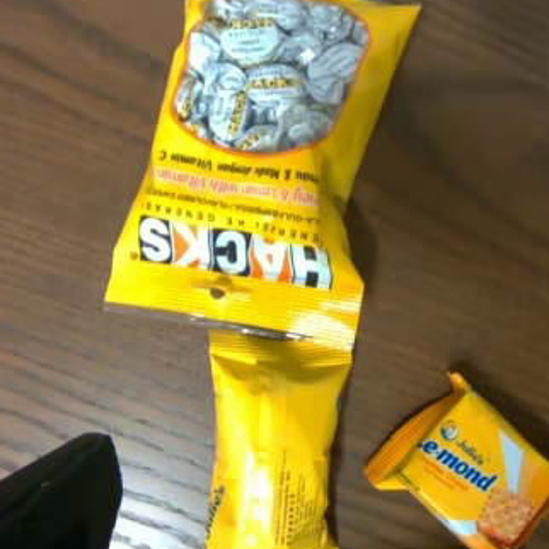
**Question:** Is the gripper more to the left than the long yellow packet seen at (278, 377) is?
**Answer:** no

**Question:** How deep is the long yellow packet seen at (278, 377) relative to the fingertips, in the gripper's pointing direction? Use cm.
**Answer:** Close to 11.7 cm.

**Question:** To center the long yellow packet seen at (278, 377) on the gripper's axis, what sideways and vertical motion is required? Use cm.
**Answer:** Move 2.7 cm to the left and 7.1 cm down.

